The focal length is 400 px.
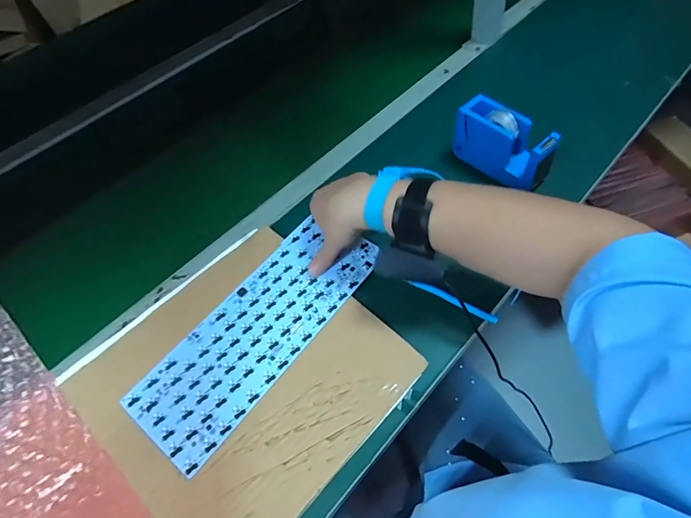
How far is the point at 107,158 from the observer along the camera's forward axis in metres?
0.837

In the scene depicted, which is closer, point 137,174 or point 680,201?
point 137,174

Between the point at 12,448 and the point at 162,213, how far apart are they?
670 millimetres

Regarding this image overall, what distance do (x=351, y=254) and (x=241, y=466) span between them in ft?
0.839

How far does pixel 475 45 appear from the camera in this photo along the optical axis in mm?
717

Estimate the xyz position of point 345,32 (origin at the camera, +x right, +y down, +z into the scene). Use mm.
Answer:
(5, -585, 1037)

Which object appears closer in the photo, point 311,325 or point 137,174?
point 311,325

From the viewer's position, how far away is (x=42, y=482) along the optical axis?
288 millimetres

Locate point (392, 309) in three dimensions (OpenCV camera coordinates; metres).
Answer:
(0.056, 0.059, 0.461)

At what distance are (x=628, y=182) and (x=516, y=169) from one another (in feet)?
2.927

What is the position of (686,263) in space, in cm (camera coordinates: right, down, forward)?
(23.9, 0.3, 25.8)

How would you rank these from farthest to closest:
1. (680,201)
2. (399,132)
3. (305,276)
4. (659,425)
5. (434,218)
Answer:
(680,201) > (399,132) > (305,276) > (434,218) > (659,425)

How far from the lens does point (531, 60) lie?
89.8 centimetres

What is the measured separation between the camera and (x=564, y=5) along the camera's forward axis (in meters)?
0.826

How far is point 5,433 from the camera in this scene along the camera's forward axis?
0.286 m

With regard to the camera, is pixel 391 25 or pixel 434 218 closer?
pixel 434 218

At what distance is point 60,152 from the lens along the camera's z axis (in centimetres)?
78.3

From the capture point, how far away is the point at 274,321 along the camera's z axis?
0.468 meters

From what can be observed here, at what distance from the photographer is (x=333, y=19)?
99.6 centimetres

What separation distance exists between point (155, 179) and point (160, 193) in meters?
0.030

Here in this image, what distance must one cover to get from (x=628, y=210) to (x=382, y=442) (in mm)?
1233

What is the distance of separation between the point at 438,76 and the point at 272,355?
0.545 m

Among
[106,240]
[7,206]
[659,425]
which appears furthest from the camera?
[106,240]
